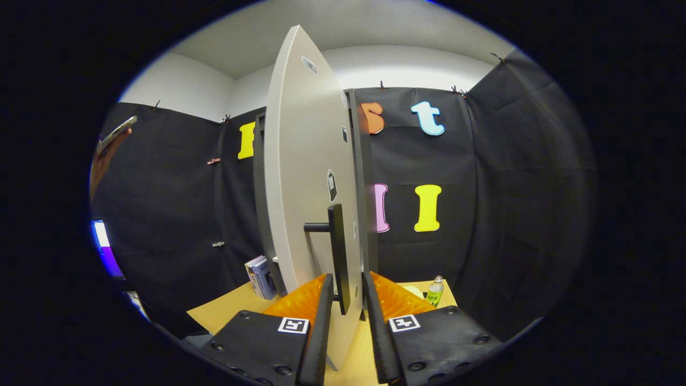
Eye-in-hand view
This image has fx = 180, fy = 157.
How far does the spot at 441,226 lie from the point of view of this shot? Roughly is fine.
36 inches

Give me the range from the camera to the spot at 251,120. Roughly is fine.
41 inches

closest to cam between the spot at 406,326 and the spot at 416,165?
the spot at 406,326

Not the pixel distance, the real one: how far is the spot at 241,241 from the spot at 251,120? Roughly is fine.
40 inches

